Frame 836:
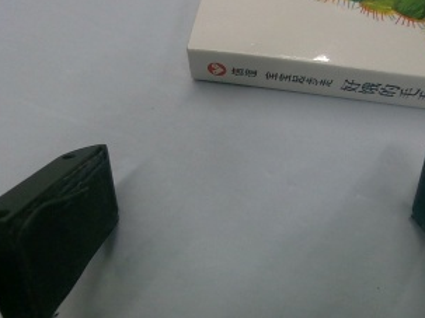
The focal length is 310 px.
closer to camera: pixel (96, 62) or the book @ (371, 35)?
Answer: The book @ (371, 35)
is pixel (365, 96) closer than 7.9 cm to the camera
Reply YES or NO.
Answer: NO
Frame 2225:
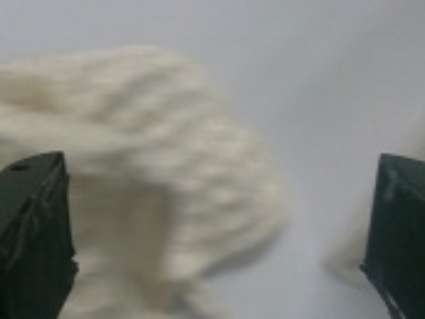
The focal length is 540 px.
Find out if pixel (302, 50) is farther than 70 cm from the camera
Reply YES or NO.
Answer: NO
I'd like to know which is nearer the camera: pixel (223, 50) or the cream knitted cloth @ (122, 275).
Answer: The cream knitted cloth @ (122, 275)
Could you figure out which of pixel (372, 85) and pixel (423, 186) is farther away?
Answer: Pixel (372, 85)
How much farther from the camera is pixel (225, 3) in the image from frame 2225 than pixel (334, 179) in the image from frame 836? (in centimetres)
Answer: 19.3 cm
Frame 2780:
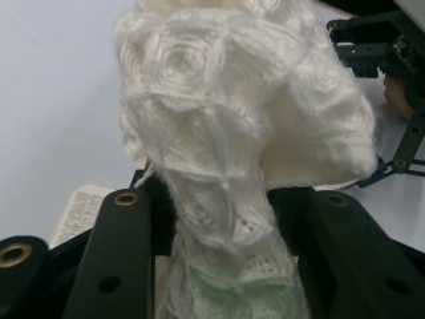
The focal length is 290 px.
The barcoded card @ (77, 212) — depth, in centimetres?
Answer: 19.5 cm
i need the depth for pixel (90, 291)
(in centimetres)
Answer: 4.9 cm
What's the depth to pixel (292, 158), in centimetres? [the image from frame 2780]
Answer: 7.5 cm
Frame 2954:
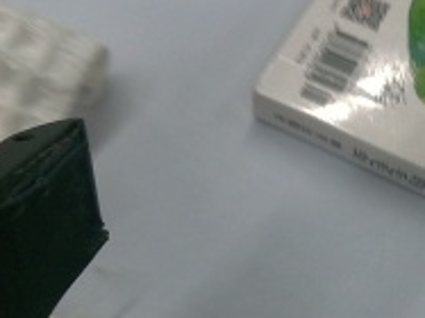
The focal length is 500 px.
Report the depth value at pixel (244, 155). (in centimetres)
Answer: 16.5 cm
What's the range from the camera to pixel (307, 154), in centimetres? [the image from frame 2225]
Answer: 24.3 cm
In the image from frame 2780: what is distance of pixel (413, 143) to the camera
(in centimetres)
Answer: 21.0 cm
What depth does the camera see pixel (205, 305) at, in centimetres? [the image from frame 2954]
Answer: 14.7 cm
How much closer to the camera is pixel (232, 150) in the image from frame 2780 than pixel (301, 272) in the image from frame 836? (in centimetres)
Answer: 2.0 cm
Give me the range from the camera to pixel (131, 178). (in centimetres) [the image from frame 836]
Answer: 10.4 cm
